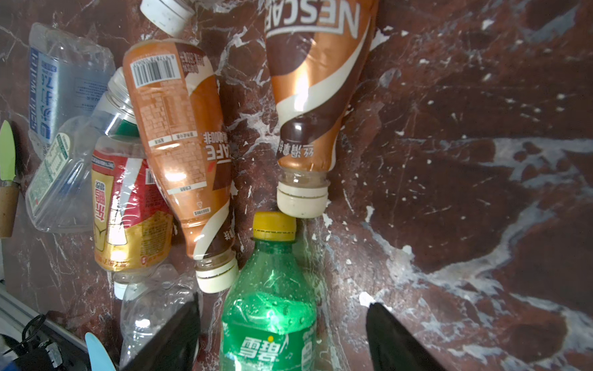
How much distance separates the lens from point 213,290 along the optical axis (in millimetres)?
167

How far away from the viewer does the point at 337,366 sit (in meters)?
0.165

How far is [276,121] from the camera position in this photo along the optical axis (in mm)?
170

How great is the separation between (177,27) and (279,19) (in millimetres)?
109

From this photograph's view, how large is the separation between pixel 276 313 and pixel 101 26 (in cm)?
34.2

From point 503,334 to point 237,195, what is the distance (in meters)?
0.184

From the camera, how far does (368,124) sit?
5.75 inches

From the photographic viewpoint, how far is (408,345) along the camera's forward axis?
7.1 cm

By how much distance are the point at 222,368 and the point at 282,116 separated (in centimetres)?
14.3

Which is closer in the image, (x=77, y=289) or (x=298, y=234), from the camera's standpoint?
(x=298, y=234)

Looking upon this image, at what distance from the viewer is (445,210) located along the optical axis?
5.30 inches

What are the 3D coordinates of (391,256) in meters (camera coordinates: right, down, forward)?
(0.059, 0.042, 0.147)

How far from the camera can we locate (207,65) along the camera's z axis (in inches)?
5.98

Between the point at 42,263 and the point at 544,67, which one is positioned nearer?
the point at 544,67

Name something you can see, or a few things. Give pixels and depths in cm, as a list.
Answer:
- green bottle (269, 315): 12.8 cm
- brown-orange coffee bottle (310, 85): 11.0 cm

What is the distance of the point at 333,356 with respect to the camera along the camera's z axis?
165 millimetres

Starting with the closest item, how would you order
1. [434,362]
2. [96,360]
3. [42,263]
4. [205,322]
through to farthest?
[434,362] → [205,322] → [96,360] → [42,263]

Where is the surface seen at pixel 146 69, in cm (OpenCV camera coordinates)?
(-9.1, -6.5, 12.9)
